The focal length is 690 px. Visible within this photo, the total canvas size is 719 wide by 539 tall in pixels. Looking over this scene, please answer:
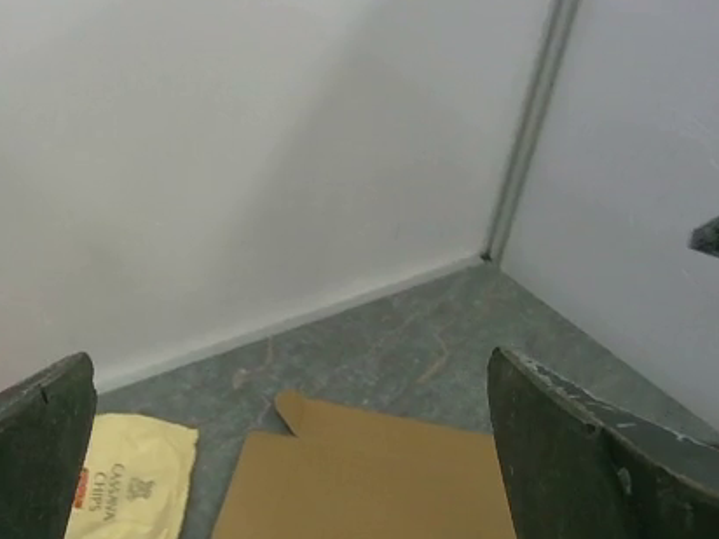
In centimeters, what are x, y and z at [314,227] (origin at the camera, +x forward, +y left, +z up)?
(92.8, 6.2, 5.6)

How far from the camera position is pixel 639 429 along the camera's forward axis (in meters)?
0.106

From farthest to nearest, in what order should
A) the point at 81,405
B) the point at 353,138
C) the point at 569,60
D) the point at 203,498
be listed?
1. the point at 569,60
2. the point at 353,138
3. the point at 203,498
4. the point at 81,405

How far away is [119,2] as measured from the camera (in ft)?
2.046

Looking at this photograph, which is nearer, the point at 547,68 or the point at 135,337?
the point at 135,337

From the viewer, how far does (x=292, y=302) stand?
97.6cm

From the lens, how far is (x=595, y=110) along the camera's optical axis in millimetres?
986

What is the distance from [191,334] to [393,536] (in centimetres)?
36.8

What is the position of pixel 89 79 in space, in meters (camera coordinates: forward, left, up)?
(0.641, 0.261, 0.184)

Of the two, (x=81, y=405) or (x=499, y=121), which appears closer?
(x=81, y=405)

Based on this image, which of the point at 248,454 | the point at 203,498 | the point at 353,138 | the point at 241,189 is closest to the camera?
the point at 203,498

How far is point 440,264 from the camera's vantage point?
1.128 meters

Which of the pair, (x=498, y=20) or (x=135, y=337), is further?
(x=498, y=20)

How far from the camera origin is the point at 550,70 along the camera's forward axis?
101.7 cm

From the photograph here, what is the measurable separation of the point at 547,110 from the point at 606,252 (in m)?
0.228

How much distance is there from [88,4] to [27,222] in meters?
0.226

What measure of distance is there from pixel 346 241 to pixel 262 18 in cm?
35.3

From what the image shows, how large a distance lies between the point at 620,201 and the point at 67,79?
738 millimetres

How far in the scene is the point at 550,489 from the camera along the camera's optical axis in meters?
0.113

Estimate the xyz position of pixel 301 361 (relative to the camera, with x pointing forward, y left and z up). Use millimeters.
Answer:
(895, 78, -122)

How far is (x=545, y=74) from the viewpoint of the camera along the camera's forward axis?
1.023 meters

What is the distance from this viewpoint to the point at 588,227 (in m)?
1.040

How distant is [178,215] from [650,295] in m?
0.649
